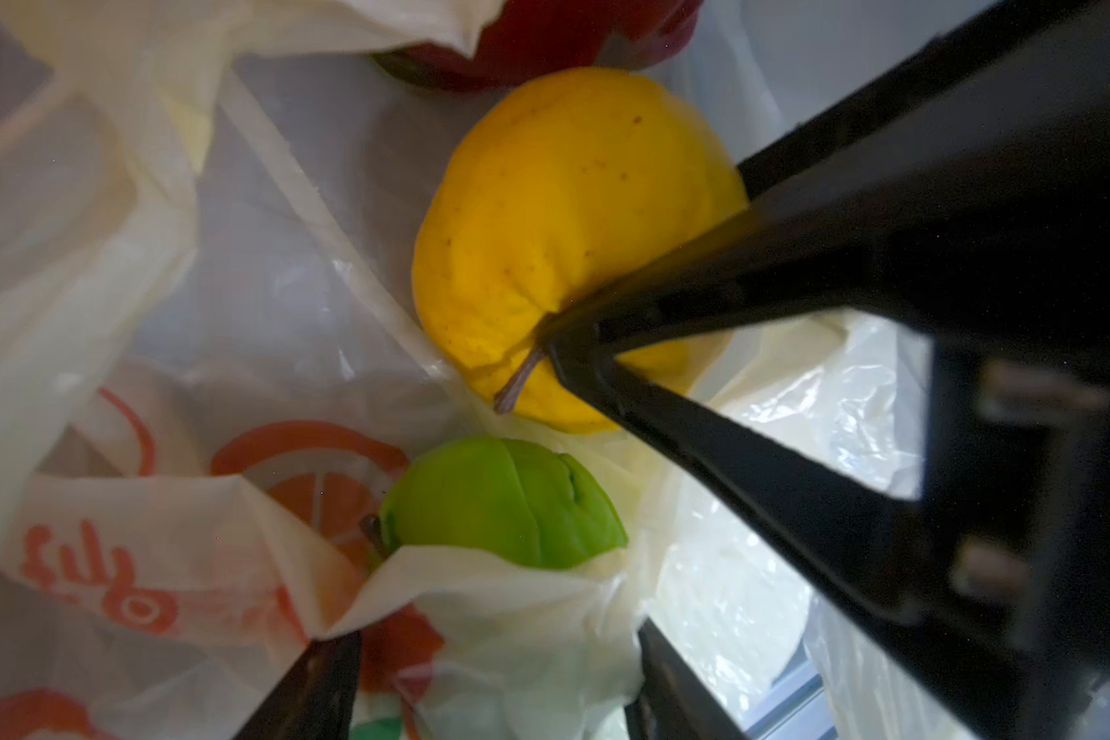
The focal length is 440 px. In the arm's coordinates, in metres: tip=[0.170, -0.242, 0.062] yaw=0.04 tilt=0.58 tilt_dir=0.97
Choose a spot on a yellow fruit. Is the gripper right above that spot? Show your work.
Yellow fruit: pixel (594, 174)
Going straight down, the gripper lands at: (491, 634)
Offset right in the picture ~ 0.015 m
Offset up in the picture ~ 0.087 m
Picture right, in the arm's axes = (cos(yaw), sin(yaw)) = (cos(0.04), sin(0.04)) = (0.999, 0.040)
Picture up, in the arm's axes = (-sin(yaw), cos(yaw)) = (-0.040, 0.999)
Move = offset right * picture right + offset up * picture up = 0.015 * (0.999, 0.040) + 0.087 * (-0.040, 0.999) = (0.012, 0.088) m
Target = tip + move = (0.170, -0.242) + (0.012, 0.088) = (0.182, -0.154) m
Length of the move = sqrt(0.012**2 + 0.088**2) = 0.089 m
Lined up (within 0.02 m)? 0.089 >= 0.02, so no
